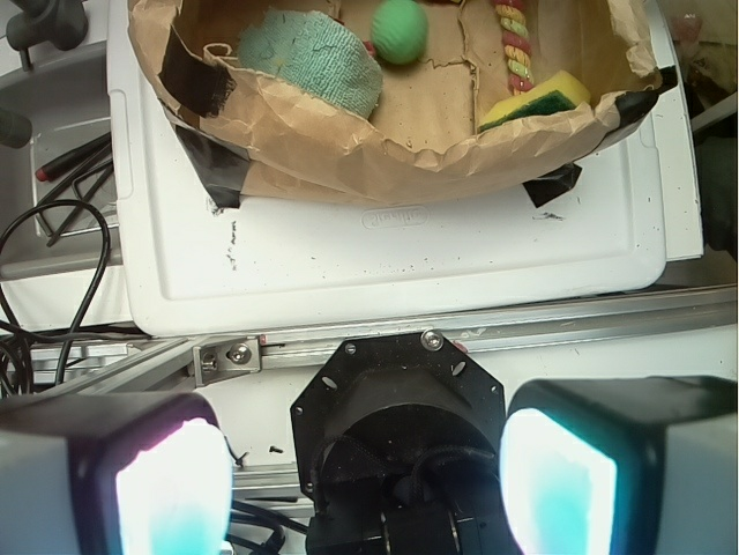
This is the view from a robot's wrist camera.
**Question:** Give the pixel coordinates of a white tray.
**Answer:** column 405, row 253

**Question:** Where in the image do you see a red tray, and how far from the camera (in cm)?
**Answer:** I can't find the red tray in this picture.

